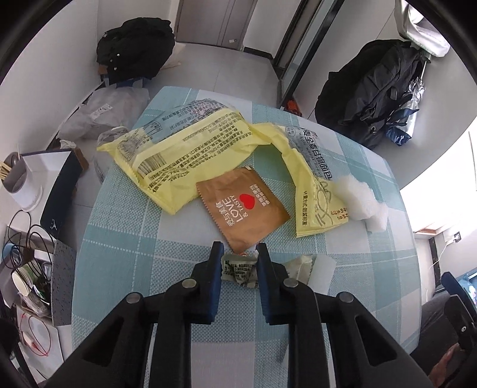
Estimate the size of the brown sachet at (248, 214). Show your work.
Actual size ≈ 6.3 cm
Endpoints: (224, 173), (263, 238)
Apparent size = √((263 - 224)² + (238 - 173)²) = 76 px
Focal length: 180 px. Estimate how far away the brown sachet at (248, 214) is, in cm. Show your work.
Depth = focal length · actual size / apparent size = 180 · 6.3 / 76 = 14.9 cm
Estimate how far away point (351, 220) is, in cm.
18.1
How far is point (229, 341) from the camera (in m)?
0.10
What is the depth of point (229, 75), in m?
1.18
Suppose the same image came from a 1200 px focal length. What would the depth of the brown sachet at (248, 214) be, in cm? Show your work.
Depth = focal length · actual size / apparent size = 1200 · 6.3 / 76 = 99.5 cm
